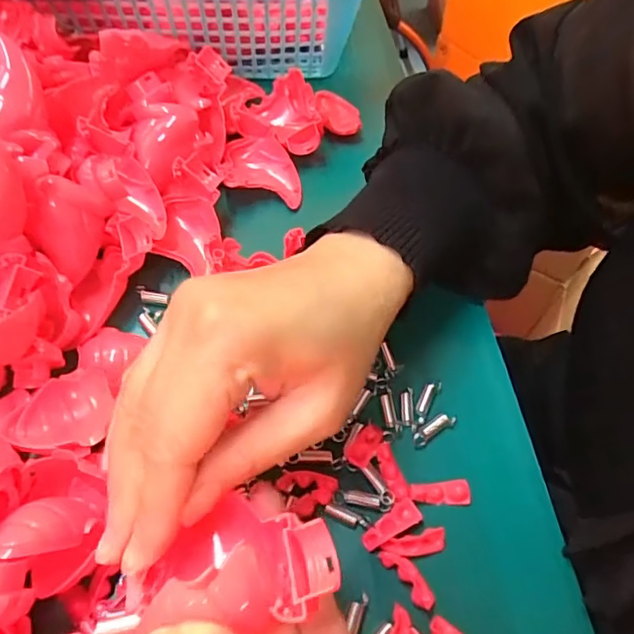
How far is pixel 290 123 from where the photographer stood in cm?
39.0

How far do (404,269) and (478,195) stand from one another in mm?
79

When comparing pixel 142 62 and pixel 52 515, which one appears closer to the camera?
pixel 52 515

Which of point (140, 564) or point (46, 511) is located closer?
point (140, 564)

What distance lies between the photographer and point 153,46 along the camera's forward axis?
334 mm

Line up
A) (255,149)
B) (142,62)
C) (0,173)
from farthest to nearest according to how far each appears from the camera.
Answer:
(255,149) > (142,62) > (0,173)

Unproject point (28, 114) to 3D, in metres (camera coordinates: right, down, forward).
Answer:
(-0.157, -0.111, 0.288)

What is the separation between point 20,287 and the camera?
10.46 inches

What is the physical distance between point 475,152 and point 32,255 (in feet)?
0.77

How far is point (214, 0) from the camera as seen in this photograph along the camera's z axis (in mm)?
339

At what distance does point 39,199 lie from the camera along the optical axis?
0.27 metres

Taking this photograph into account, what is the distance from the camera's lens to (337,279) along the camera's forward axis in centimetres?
20.6

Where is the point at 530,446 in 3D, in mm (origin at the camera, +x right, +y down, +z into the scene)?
(107, 65, 266)

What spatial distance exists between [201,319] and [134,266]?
0.457ft

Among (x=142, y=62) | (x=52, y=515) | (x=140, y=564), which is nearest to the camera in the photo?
(x=140, y=564)

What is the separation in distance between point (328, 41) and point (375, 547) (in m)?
0.34

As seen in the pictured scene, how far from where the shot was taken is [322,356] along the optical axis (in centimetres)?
18.6

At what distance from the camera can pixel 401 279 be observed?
0.23m

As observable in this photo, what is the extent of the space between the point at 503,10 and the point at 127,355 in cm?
90.7

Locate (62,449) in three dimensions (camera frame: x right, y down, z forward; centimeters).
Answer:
(-11.5, 6.0, 23.8)

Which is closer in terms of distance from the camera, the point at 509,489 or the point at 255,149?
the point at 509,489

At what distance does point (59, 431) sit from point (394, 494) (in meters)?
0.16

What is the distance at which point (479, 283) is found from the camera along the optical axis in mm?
302
